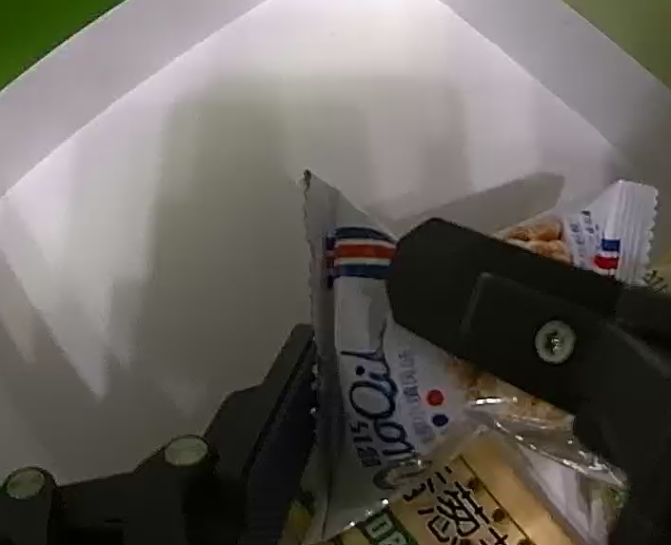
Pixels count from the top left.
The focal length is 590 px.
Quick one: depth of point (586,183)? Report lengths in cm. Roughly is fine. It's 17 centimetres away.
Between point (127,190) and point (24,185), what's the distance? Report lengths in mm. It comes to 35 millimetres.
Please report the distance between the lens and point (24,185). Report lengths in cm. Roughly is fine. Depth: 16 centimetres.
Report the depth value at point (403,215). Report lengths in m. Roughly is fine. 0.16 metres, roughly.
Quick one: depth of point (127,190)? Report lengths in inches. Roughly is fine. The depth is 6 inches.
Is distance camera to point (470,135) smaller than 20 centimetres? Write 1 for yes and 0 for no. 1
